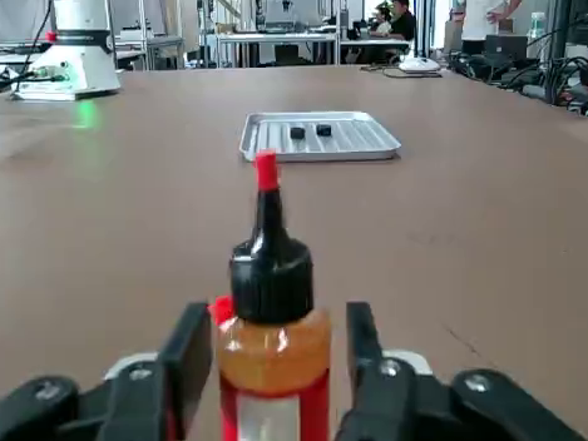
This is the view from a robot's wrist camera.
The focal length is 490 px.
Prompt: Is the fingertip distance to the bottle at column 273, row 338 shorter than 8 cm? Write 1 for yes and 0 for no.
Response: 1

